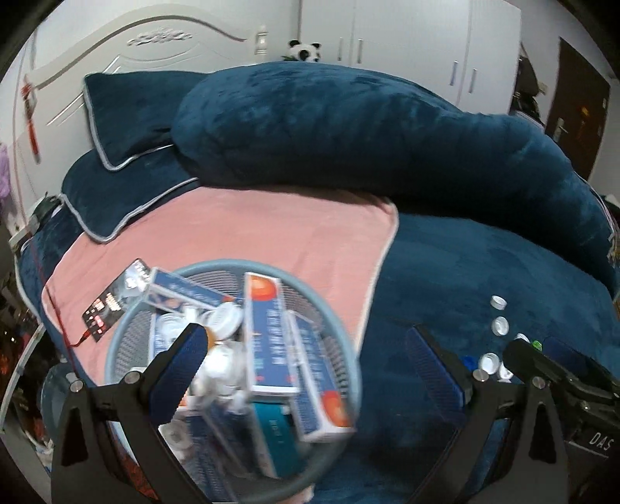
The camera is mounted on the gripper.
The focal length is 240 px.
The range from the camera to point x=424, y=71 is 106.0cm.
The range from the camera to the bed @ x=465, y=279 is 37.3cm.
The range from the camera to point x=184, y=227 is 41.8cm.
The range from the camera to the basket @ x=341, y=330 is 21.7cm.
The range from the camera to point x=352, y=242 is 42.3cm.
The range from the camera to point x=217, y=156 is 48.7cm.
